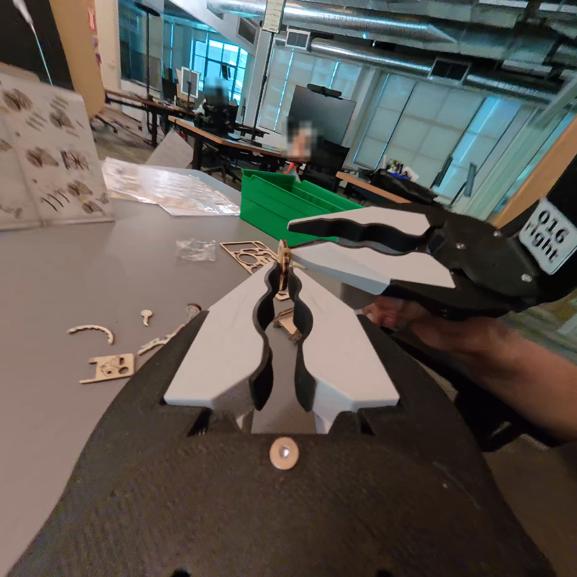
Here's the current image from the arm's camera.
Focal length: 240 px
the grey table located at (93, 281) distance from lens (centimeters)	26
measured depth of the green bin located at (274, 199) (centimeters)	48
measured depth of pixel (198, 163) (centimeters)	237
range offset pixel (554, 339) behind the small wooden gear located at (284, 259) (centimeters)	255
